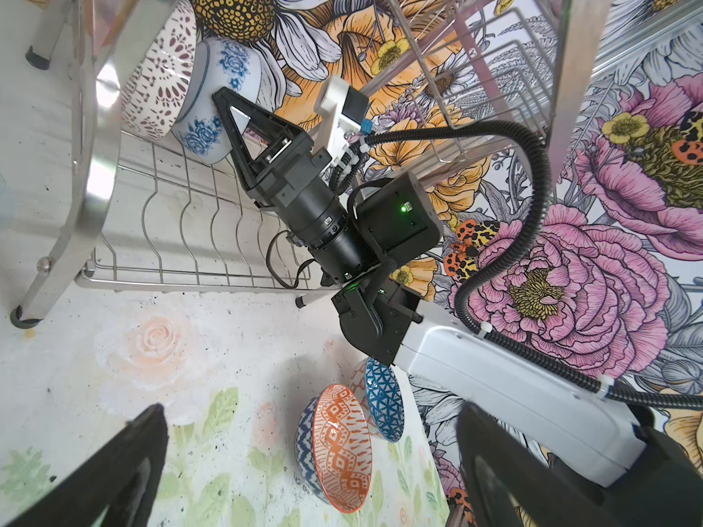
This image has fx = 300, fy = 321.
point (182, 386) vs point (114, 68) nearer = Point (114, 68).
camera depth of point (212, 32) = 13.9in.
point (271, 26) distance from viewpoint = 14.8in.
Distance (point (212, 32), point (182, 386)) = 15.6in.
